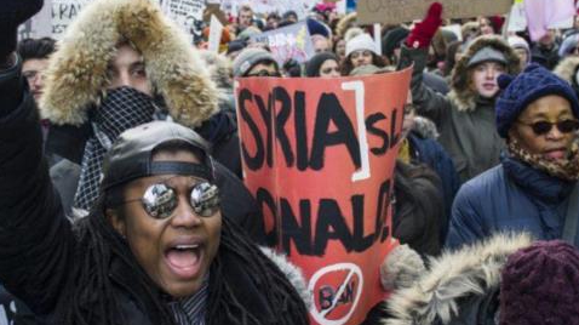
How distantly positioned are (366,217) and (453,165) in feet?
7.56

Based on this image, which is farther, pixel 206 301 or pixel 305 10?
pixel 305 10

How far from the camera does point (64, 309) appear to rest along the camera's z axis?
1844mm

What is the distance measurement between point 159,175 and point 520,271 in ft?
2.95

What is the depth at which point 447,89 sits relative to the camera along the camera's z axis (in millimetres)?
6440

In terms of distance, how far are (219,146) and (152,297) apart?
1484 mm

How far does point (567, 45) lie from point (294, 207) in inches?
276

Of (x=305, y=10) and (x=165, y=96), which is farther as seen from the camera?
(x=305, y=10)

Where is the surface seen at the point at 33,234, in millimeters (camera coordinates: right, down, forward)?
(-579, 163, 1751)

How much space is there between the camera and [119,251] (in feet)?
6.19

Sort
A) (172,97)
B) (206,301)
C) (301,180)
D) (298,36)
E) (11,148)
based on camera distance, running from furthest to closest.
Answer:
(298,36)
(172,97)
(301,180)
(206,301)
(11,148)

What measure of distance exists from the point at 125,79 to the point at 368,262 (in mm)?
1220

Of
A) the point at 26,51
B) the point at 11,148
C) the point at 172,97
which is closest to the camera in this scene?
the point at 11,148

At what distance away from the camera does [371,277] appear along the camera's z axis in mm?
2513

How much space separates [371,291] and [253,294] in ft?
2.16

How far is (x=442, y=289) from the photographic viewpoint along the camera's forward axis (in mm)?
2180

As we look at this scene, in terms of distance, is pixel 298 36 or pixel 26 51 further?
pixel 298 36

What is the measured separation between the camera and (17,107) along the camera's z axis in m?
1.65

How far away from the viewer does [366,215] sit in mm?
2452

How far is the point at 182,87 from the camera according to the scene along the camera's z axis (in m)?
3.06

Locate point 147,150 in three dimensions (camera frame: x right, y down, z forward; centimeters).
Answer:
(-34, -3, 185)

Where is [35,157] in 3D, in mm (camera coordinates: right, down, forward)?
(-563, -12, 1719)

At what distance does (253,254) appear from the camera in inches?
80.4
